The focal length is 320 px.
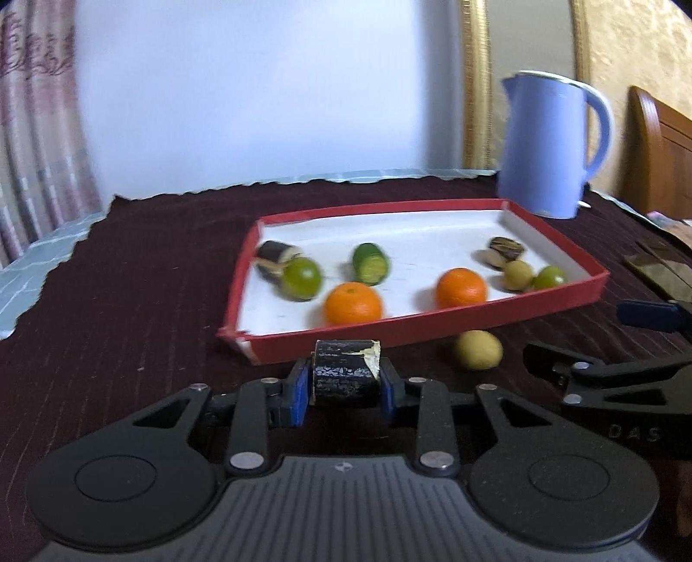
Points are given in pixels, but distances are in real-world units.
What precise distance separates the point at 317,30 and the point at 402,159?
17.87 inches

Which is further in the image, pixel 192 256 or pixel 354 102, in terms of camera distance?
pixel 354 102

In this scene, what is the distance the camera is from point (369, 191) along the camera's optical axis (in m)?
0.52

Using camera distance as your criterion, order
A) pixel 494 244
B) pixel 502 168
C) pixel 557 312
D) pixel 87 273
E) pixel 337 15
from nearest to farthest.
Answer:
1. pixel 557 312
2. pixel 494 244
3. pixel 87 273
4. pixel 502 168
5. pixel 337 15

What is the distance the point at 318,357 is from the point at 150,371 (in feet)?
0.50

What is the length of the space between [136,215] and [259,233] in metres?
0.37

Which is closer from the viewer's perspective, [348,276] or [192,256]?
[348,276]

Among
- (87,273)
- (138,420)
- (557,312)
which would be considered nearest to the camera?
(138,420)

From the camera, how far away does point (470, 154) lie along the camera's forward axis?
2.433ft

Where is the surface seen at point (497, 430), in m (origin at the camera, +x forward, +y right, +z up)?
(0.067, 0.037, -0.035)

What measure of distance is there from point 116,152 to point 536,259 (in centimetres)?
119.1

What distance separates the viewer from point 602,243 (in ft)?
1.16

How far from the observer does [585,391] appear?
118mm

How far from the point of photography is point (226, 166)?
0.89 meters

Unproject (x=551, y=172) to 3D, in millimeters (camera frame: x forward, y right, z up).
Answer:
(405, 323, 179)

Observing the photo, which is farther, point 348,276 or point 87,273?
point 87,273

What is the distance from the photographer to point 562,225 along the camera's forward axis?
0.41 m

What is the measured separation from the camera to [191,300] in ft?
0.93

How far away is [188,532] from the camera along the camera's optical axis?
0.04 metres

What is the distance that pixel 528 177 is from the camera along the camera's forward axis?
0.43 meters

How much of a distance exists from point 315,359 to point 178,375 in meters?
0.13

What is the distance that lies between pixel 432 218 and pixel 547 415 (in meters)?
0.33

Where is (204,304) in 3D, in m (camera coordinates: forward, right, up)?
(0.276, -0.126, -0.015)
